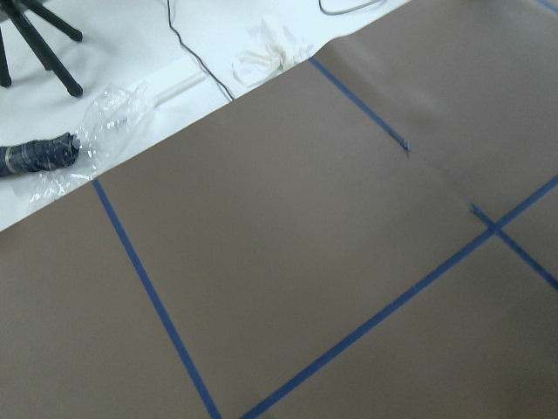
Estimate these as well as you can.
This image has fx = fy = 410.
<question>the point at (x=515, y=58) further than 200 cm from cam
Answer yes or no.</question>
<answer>no</answer>
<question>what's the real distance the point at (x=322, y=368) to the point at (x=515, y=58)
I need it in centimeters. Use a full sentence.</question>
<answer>The real-world distance between the point at (x=322, y=368) and the point at (x=515, y=58) is approximately 54.5 cm.</answer>
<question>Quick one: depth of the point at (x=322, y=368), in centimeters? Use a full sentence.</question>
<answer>Measured from the camera, the point at (x=322, y=368) is 44.5 cm away.</answer>
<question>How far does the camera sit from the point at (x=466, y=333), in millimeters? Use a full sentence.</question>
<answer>The point at (x=466, y=333) is at a depth of 448 mm.</answer>
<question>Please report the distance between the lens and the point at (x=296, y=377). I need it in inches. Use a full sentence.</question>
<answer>In camera coordinates, the point at (x=296, y=377) has a depth of 17.4 in.</answer>
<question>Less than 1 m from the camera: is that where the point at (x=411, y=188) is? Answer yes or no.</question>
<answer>yes</answer>
